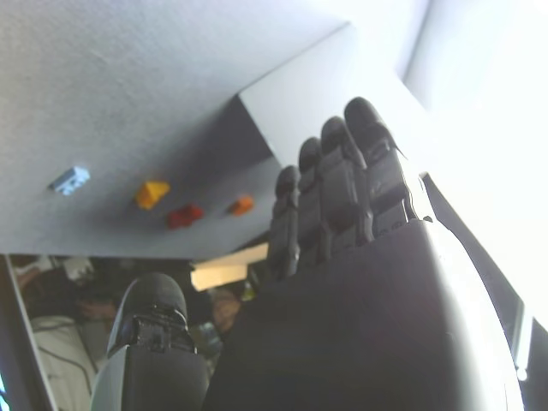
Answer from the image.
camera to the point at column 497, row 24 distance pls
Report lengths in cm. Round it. Approximately 30 cm.
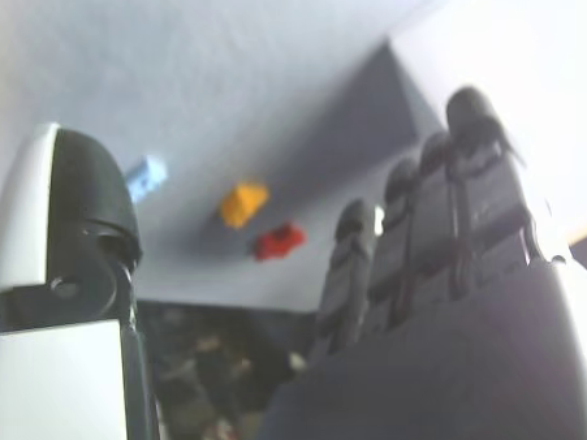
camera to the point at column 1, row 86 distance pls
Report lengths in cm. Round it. Approximately 22 cm.
